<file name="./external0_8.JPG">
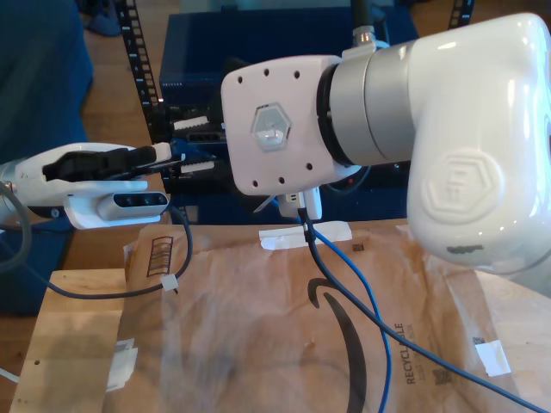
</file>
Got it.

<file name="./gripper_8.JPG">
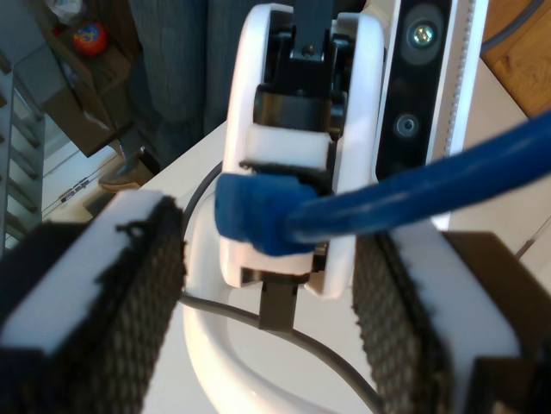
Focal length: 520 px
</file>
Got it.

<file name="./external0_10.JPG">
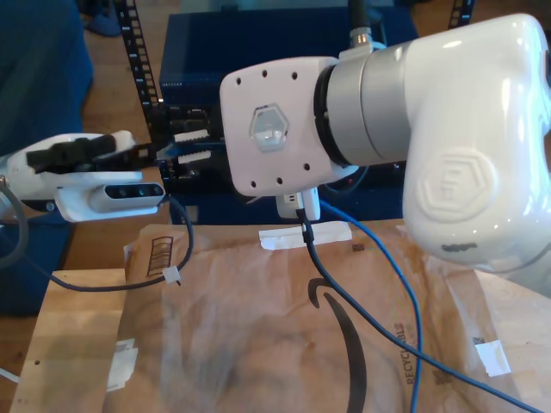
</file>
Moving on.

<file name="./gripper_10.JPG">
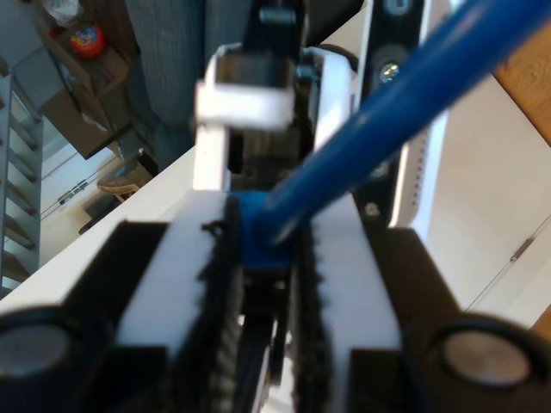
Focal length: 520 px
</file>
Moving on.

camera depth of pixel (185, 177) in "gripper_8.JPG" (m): 1.30
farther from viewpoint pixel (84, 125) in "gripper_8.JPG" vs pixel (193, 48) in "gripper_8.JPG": pixel (84, 125) in "gripper_8.JPG"
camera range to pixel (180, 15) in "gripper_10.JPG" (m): 1.07
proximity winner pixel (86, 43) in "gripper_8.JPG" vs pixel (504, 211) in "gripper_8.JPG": pixel (504, 211) in "gripper_8.JPG"
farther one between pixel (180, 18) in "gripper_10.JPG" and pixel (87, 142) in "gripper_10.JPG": pixel (87, 142) in "gripper_10.JPG"
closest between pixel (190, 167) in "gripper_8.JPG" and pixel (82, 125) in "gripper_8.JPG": pixel (190, 167) in "gripper_8.JPG"
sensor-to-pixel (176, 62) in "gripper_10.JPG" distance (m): 1.17
